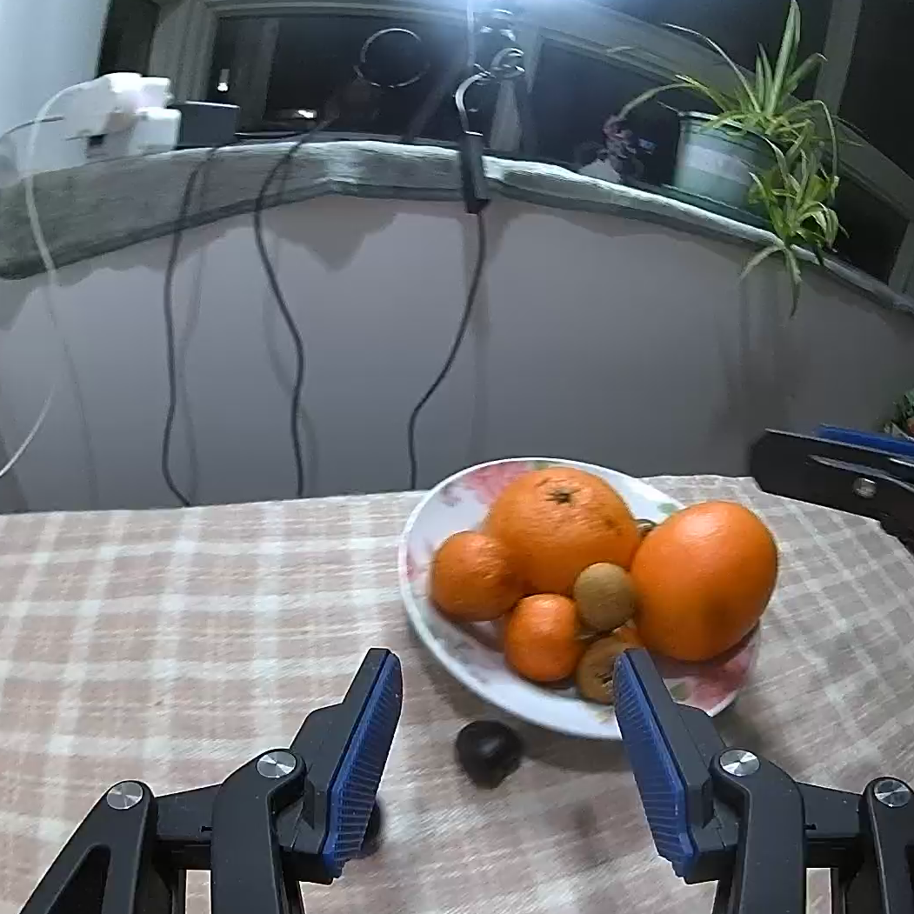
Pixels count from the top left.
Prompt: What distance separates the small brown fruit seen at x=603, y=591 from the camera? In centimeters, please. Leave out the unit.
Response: 20.9

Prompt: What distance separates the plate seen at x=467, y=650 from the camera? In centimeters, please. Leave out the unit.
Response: 21.1

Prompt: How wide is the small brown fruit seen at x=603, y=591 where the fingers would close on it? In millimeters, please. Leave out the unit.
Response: 24

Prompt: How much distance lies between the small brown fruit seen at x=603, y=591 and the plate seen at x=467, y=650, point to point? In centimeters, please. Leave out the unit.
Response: 5.9

